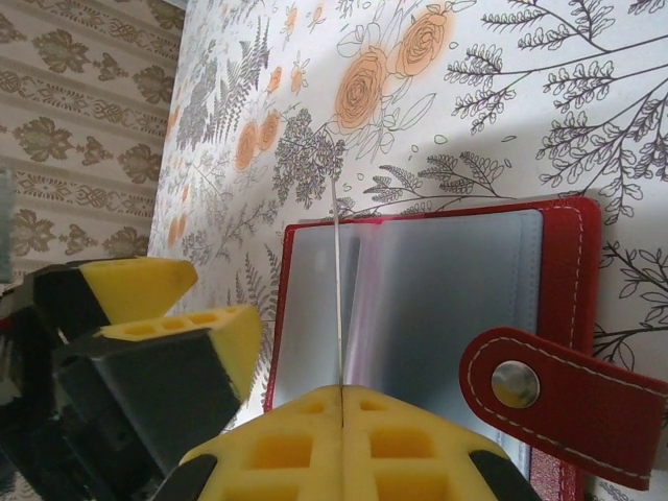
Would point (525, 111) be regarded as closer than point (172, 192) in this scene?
Yes

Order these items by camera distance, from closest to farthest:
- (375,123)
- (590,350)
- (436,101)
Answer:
(590,350), (436,101), (375,123)

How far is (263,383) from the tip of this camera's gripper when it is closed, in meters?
0.155

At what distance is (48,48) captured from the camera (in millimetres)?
606

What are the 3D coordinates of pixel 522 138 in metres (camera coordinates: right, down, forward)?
(0.056, -0.034, 0.123)

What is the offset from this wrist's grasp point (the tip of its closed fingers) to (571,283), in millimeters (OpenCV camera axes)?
(57, -27, 6)

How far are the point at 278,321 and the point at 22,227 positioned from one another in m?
0.559

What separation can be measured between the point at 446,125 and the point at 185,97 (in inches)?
19.65

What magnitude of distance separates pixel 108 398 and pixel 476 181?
0.141m

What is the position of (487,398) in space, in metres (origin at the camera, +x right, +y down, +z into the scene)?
(0.031, 0.031, 0.084)

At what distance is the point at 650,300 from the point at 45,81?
76.6cm

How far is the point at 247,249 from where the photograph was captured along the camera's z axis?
11.37 inches

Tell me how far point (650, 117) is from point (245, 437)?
0.114 meters

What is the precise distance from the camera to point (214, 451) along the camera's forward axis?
64mm

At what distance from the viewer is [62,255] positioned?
603mm

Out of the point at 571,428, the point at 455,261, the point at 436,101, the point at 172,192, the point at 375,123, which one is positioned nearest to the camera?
the point at 571,428

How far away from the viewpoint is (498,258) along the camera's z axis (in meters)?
0.112

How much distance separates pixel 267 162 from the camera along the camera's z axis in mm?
282

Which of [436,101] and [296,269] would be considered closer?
[436,101]

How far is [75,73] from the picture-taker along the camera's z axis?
2.048 ft

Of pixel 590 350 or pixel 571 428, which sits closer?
pixel 571 428

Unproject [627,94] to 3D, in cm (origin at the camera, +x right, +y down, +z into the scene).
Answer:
(7.3, -3.9, 10.1)

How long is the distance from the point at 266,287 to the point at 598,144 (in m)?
0.193

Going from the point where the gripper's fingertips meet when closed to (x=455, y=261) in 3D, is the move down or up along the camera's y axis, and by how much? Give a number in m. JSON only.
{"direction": "up", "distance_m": 0.032}

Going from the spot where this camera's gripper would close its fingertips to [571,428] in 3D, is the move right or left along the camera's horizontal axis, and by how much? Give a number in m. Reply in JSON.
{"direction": "right", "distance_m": 0.041}

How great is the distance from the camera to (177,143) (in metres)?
0.546

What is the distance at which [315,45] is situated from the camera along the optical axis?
24.9cm
